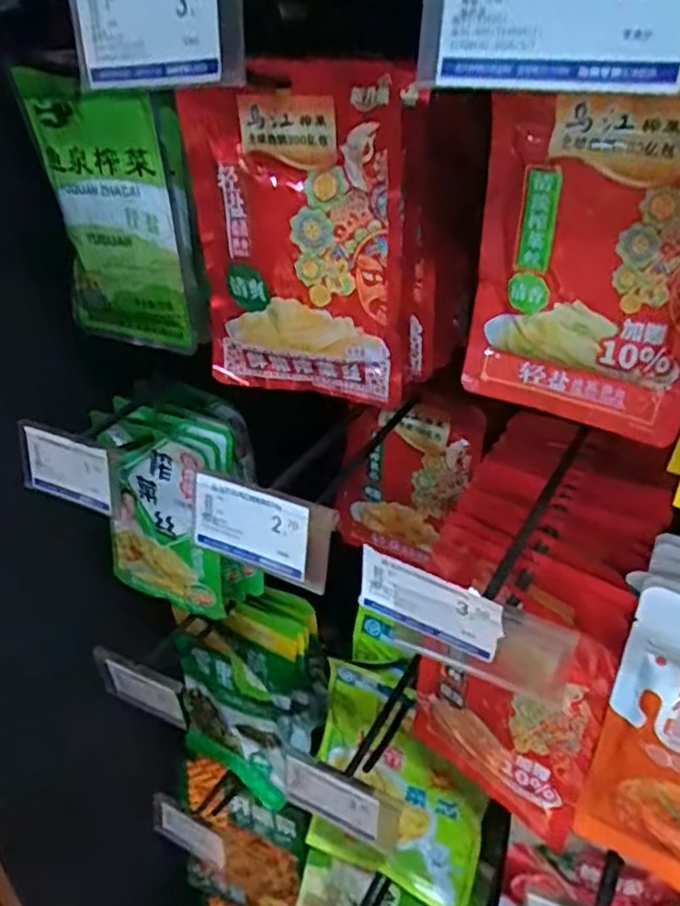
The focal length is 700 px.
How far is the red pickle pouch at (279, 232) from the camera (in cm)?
35.1
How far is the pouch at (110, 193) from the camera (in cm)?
40.2
